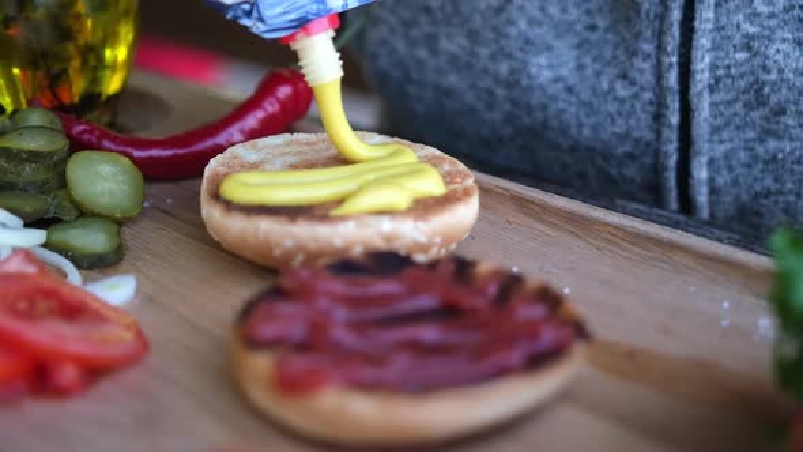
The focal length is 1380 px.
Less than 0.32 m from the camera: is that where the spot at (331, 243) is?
No
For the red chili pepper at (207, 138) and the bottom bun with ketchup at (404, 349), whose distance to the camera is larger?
Of the red chili pepper at (207, 138) and the bottom bun with ketchup at (404, 349), the more remote from the camera is the red chili pepper.
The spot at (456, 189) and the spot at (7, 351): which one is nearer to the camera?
For the spot at (456, 189) versus the spot at (7, 351), closer to the camera is the spot at (7, 351).
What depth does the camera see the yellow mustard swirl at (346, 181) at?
Along the camera's viewing axis, the yellow mustard swirl at (346, 181) is 0.492 m out.
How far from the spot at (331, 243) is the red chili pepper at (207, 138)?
Going straight from the red chili pepper at (207, 138) to the spot at (331, 243) covers 0.148 m.
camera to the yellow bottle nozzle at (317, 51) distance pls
The yellow bottle nozzle at (317, 51) sits 0.504 m from the camera.
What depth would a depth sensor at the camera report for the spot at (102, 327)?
The spot at (102, 327) appears at a camera distance of 0.451 m.
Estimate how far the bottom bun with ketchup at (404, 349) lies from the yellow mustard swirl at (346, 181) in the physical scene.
The distance separating the yellow mustard swirl at (346, 181) and the bottom bun with ketchup at (404, 349) is roughly 0.100 m.
